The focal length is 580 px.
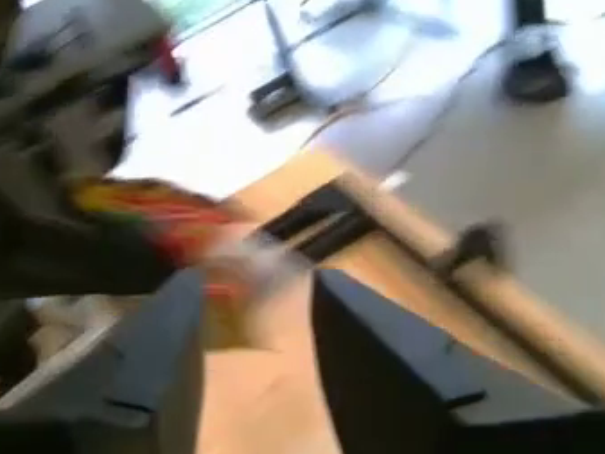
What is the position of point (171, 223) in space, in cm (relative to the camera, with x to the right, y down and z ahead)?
(-4.2, -0.1, 18.4)

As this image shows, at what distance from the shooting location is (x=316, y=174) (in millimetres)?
705

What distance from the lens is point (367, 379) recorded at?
8.2 cm

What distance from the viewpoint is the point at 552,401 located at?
6.7cm

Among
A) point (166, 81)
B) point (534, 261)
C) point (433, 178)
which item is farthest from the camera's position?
point (166, 81)

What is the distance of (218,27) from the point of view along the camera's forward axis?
3.478m

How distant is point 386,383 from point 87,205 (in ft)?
0.480

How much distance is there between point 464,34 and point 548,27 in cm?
56.3

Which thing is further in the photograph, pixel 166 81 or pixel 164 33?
pixel 166 81

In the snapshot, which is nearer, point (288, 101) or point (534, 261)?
point (534, 261)

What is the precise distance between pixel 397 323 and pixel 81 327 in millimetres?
568

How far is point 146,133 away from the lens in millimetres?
2752

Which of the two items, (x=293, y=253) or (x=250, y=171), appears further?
(x=250, y=171)

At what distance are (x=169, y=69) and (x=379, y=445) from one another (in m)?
3.247

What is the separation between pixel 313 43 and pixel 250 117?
65.6 centimetres

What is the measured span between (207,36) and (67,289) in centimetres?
347.8

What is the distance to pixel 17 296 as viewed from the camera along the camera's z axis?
201 mm

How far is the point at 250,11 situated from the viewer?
3480 mm

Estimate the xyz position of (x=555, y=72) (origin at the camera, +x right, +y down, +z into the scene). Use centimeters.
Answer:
(84.3, -52.7, 209.6)

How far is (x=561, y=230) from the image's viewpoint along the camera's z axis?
5.482ft

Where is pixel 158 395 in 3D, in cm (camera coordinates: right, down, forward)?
(-1.5, 1.7, 6.0)

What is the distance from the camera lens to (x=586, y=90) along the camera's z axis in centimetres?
207.0

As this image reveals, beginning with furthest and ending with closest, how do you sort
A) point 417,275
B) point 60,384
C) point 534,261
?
point 534,261, point 417,275, point 60,384
